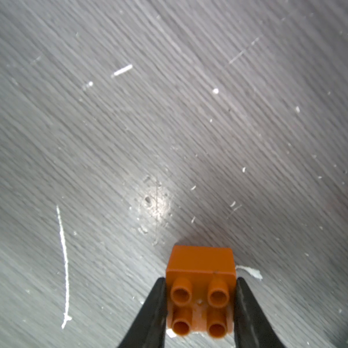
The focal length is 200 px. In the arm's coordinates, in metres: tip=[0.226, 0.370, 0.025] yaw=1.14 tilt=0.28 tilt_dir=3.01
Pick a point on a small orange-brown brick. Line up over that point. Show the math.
Small orange-brown brick: at (202, 264)
Spot straight below the gripper: (204, 286)
Offset right in the picture ≈ 0.000 m
Offset up in the picture ≈ 0.014 m
Picture right, in the arm's axes = (cos(yaw), sin(yaw)) = (cos(1.14), sin(1.14)) = (0.418, 0.909)
Picture up, in the arm's axes = (-sin(yaw), cos(yaw)) = (-0.909, 0.418)
Move = offset right * picture right + offset up * picture up = 0.000 * (0.418, 0.909) + 0.014 * (-0.909, 0.418) = (-0.013, 0.006) m
Goal = tip + move = (0.226, 0.370) + (-0.013, 0.006) = (0.213, 0.376) m
Distance to move = sqrt((-0.013)^2 + 0.006^2) = 0.014 m
Lined up already (within 0.02 m)? 0.014 < 0.02, so yes
